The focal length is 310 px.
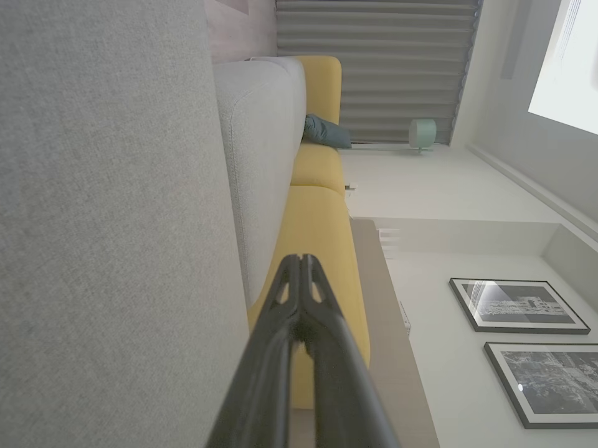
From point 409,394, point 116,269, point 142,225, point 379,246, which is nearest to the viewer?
point 116,269

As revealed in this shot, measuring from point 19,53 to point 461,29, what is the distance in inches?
159.72

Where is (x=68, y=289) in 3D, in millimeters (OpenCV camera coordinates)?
(-116, 33, 149)

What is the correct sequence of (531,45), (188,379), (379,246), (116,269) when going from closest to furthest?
(116,269) < (188,379) < (379,246) < (531,45)

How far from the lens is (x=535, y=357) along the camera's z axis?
139.8 cm

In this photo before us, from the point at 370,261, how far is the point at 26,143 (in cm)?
162.4

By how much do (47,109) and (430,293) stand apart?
198.1 cm

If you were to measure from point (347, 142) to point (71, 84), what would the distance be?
8.159ft

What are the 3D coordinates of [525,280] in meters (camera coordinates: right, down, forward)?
(1.441, 0.362, 1.890)

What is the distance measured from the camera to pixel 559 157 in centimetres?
235.2

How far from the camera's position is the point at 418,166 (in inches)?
120.57

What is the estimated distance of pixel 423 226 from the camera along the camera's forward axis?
82.66 inches

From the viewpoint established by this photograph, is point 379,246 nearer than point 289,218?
No

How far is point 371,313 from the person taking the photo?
131.3cm

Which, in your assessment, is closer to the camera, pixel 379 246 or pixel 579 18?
pixel 379 246

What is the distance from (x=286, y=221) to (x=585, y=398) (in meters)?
1.511

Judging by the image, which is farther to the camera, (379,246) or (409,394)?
(379,246)

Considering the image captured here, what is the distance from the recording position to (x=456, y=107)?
354.1 centimetres

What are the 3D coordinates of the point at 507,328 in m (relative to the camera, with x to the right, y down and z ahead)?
(1.100, 0.549, 1.552)

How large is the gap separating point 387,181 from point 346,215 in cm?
129.0

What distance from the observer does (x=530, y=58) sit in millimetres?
2766

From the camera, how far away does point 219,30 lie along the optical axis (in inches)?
58.01

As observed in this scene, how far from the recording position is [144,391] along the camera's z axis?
0.210 metres
